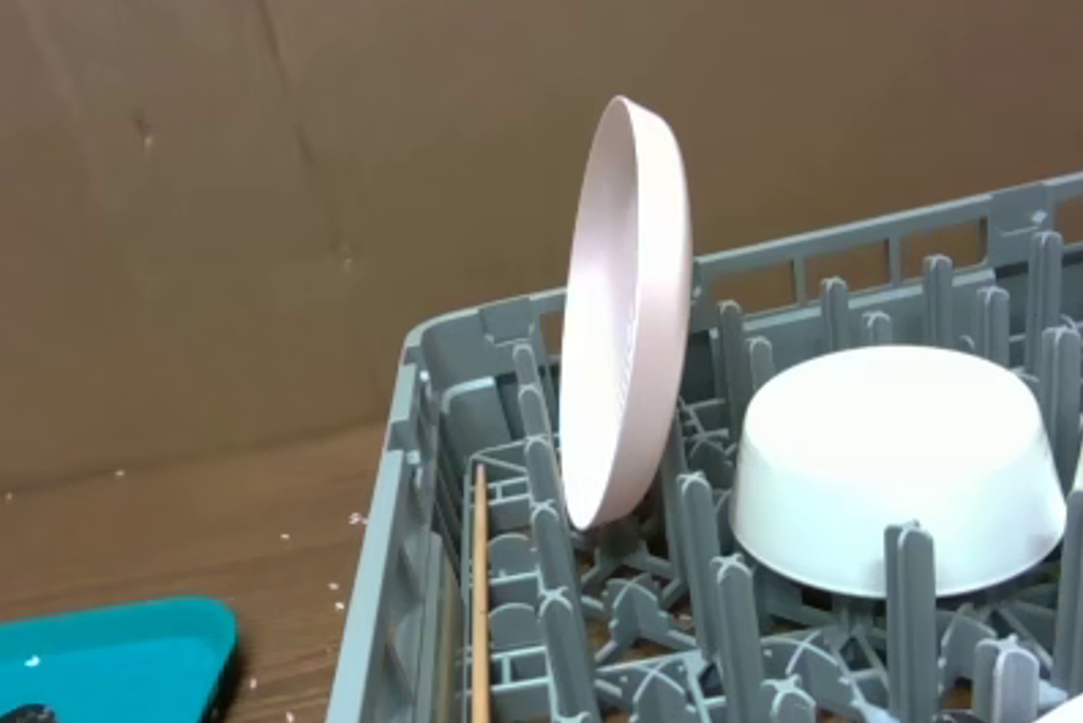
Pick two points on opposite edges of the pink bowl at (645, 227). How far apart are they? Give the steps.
Physical size ≈ 15.7 cm
Edges: (608, 519), (645, 109)
Size in pixels = √((645 − 608)² + (519 − 109)²) = 412 px
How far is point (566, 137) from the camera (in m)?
0.548
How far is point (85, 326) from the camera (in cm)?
63.0
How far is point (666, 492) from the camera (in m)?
0.354
